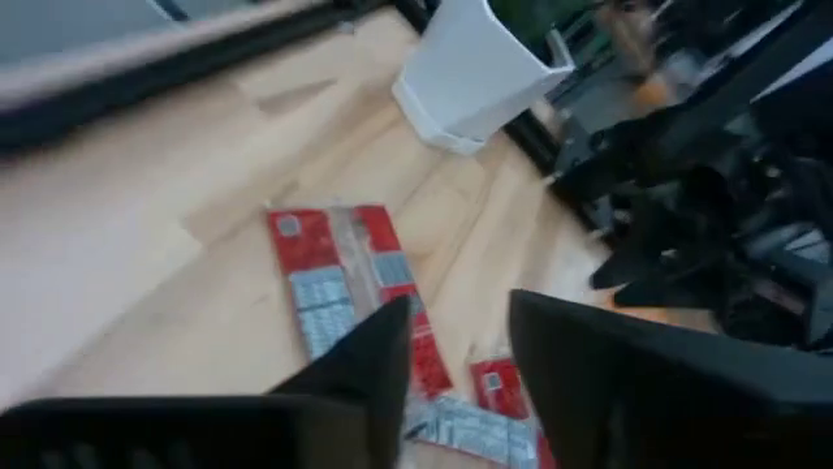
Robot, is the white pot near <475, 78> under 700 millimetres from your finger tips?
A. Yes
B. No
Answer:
A
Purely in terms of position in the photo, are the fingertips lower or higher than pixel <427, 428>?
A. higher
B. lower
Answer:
A
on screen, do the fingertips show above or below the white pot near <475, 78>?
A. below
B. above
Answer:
A
